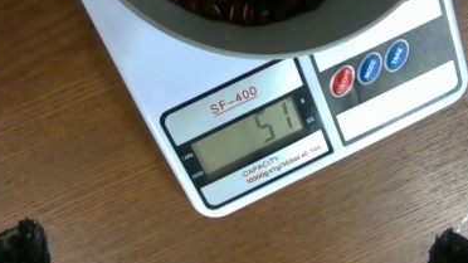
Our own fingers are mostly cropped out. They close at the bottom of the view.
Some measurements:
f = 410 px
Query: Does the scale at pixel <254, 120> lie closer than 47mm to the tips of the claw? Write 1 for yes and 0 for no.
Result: 0
